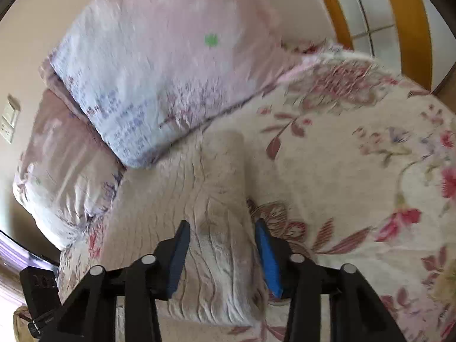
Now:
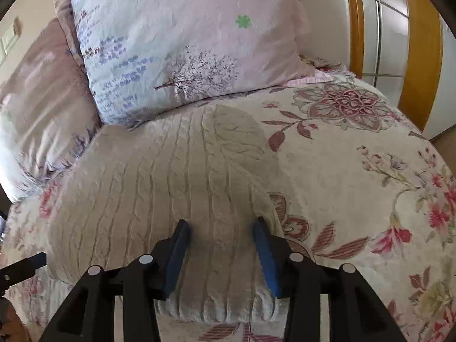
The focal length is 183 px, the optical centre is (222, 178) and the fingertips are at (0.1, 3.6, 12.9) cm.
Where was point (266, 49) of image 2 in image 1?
[243, 57]
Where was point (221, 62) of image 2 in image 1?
[207, 84]
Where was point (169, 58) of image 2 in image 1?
[160, 97]
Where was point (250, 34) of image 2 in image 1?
[223, 50]
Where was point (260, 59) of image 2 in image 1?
[242, 69]
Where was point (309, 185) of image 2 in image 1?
[307, 186]
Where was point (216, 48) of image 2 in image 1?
[198, 74]
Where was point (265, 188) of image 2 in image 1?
[267, 199]
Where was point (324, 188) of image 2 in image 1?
[321, 186]
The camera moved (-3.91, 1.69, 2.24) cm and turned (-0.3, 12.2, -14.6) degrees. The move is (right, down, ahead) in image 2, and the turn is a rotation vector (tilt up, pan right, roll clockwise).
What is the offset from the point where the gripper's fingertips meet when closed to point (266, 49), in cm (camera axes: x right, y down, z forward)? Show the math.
Match in image 1: (243, 57)
Lens distortion: large, but it mostly cancels out here
Without the rotation = (243, 57) rotated by (0.3, -12.2, 14.6) degrees = (234, 62)
Shift in x = 234 - 266 = -32 px
Pixels from centre = 234 - 222 = 12 px
Depth = (focal length · move right - pixels from centre · move ahead) / shift = (183 · (-3.91) - 12 · 2.24) / (-32) = (-715.53 - 26.88) / (-32) = -742.41 / (-32) = 23.2 cm
Right of the camera ≈ 7.0 cm
Down from the camera ≈ -20.7 cm
Offset = (right, down, depth) - fingertips = (7.0, -20.7, 23.2) - (0.1, 3.6, 12.9) = (6.9, -24.3, 10.3) cm
If I closed now, would that point be between the fingertips? no
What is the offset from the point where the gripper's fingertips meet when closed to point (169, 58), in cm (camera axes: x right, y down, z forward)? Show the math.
Match in image 1: (160, 97)
Lens distortion: too large to triangulate
Estimated depth ≈ 22.4 cm
Right of the camera ≈ -8.0 cm
Down from the camera ≈ -18.2 cm
Offset = (right, down, depth) - fingertips = (-8.0, -18.2, 22.4) - (0.1, 3.6, 12.9) = (-8.1, -21.8, 9.5) cm
If I closed now, would that point be between the fingertips? no
